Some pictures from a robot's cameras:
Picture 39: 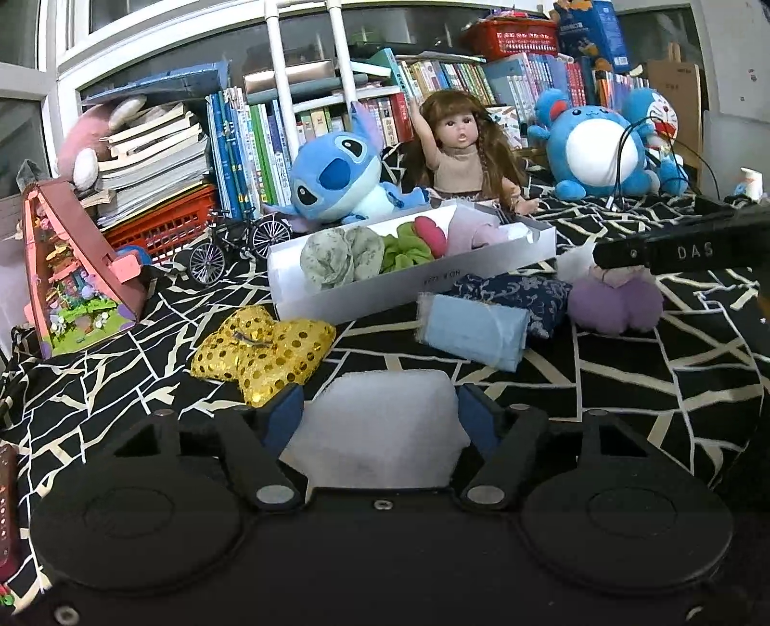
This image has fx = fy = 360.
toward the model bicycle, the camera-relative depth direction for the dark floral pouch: farther
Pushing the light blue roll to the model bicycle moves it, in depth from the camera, farther
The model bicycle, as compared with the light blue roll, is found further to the left in the image.
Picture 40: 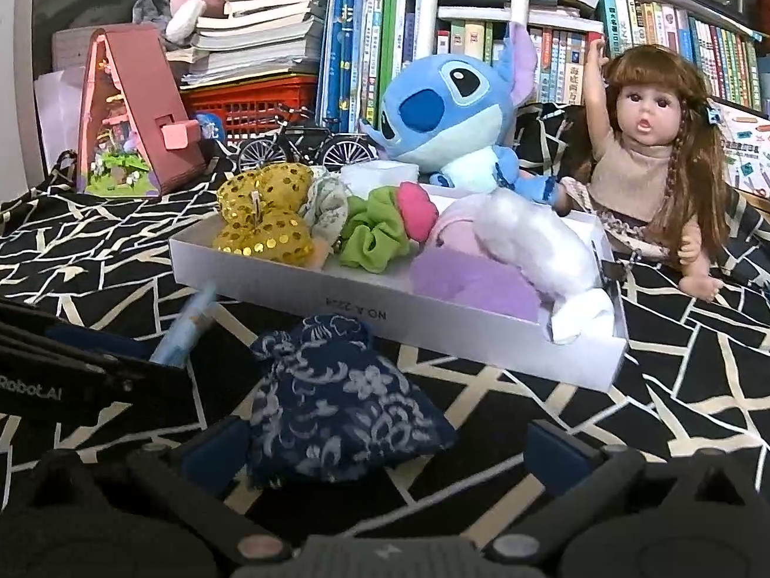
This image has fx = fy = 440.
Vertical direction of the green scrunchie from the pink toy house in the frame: down
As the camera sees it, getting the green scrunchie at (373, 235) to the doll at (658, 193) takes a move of 27.5cm to the right, 6.2cm up and 4.8cm forward.
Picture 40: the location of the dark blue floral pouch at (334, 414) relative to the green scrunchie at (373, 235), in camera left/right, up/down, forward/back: 0.9cm to the left, 9.3cm down and 15.5cm back
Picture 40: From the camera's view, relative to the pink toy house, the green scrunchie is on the right.
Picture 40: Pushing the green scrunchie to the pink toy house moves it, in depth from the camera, farther
